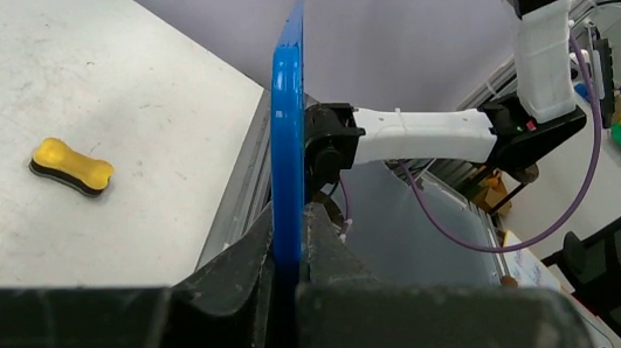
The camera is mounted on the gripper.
is the yellow eraser over 0.06 m wide
Reply YES or NO. -> NO
depth of the yellow eraser
Tell me briefly. -> The z-distance from the camera to the yellow eraser is 0.445 m.
